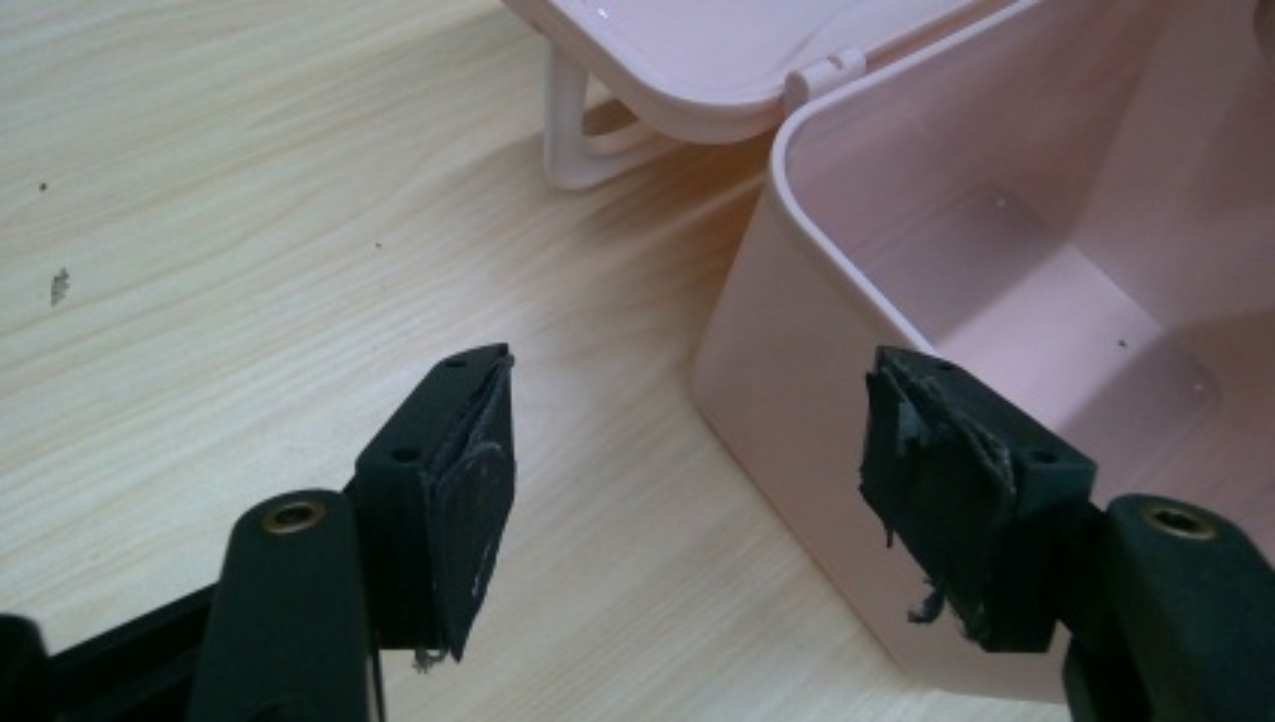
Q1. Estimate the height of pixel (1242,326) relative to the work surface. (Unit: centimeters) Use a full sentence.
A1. Pixel (1242,326) is 3.1 cm above the work surface.

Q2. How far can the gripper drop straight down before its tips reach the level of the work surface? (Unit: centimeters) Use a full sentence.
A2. The fingertips are 13.2 cm off the work surface.

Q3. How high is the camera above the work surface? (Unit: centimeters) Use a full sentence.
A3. The camera is 23.6 cm above the work surface.

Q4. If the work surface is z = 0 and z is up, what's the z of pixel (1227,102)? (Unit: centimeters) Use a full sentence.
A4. Relative to the work surface, the height of pixel (1227,102) is 8.8 cm.

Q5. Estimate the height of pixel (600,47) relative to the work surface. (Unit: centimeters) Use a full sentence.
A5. Measured up from the work surface, pixel (600,47) is at 11.3 cm.

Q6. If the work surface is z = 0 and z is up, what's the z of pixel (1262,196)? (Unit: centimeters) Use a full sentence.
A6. Pixel (1262,196) is 7.1 cm above the work surface.

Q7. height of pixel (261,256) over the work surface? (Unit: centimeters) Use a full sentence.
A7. Measured up from the work surface, pixel (261,256) is at 0.0 cm.

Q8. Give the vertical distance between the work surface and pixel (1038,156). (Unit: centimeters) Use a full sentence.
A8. Pixel (1038,156) is 3.1 cm above the work surface.

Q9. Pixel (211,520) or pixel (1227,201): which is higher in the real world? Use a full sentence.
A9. Of pixel (211,520) and pixel (1227,201), pixel (1227,201) is higher.

